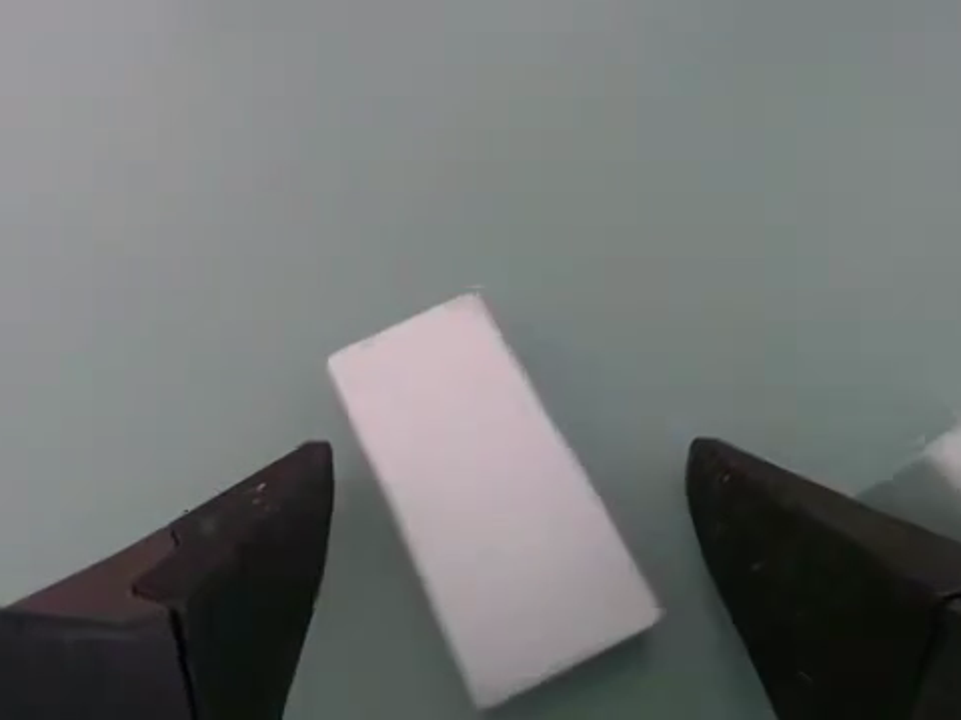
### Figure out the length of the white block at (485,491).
2.3 in

